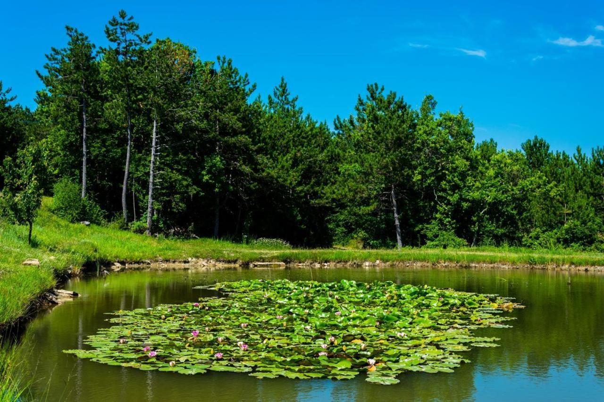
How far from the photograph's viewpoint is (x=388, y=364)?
7277mm

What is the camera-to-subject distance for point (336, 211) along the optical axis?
44.7m

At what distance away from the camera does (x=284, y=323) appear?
392 inches

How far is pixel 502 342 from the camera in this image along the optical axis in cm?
916

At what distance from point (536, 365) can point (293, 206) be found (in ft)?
110

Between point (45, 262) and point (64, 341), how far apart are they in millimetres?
8043

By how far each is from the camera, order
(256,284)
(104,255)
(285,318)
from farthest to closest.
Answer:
(104,255)
(256,284)
(285,318)

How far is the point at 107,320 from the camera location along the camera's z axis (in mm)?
10742

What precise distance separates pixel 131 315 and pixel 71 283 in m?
7.90

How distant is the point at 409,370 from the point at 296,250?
2377 cm

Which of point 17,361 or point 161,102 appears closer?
point 17,361

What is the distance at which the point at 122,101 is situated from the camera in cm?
3512

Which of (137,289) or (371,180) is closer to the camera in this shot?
(137,289)

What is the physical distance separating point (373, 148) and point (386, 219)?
272 inches

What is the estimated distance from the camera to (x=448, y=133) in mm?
41781

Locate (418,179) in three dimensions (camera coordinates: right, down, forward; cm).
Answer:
(952, -173, 3888)

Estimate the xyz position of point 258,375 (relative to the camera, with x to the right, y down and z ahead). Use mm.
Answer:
(-617, 2466, 6738)

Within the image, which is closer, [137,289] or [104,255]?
[137,289]

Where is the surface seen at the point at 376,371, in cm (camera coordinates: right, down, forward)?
(110, 252, 704)

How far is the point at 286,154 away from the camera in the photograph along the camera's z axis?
42031 millimetres

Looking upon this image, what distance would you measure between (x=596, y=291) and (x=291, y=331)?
12741mm

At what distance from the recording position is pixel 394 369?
7.13 metres

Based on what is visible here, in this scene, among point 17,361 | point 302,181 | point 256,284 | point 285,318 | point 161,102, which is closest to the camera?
point 17,361
